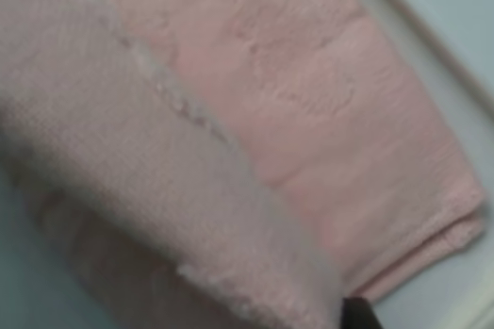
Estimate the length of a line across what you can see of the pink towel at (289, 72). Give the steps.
True size ≈ 6.3 cm
Opposite edges: (227, 126), (362, 10)
Size in pixels = sqrt((362 - 227)^2 + (126 - 10)^2) = 178 px
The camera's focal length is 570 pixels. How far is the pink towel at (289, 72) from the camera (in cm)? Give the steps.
Distance = focal length * true size / size in pixels = 570 * 6.3 / 178 = 20.2 cm
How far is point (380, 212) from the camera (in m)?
0.195
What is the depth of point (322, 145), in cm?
19.4
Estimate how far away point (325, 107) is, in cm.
19.5
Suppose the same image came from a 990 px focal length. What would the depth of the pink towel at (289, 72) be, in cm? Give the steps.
Distance = focal length * true size / size in pixels = 990 * 6.3 / 178 = 35.0 cm
